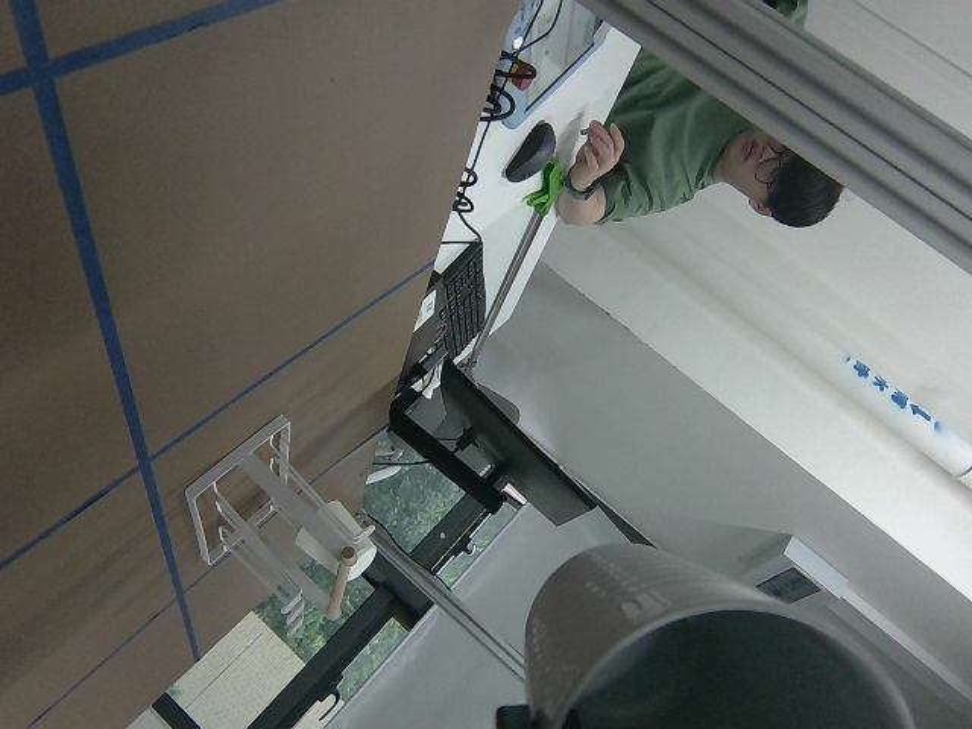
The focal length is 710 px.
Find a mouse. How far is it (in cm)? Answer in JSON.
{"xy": [535, 152], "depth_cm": 112.0}
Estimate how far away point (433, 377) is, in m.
1.605
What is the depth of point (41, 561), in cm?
58.7
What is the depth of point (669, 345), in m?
2.431
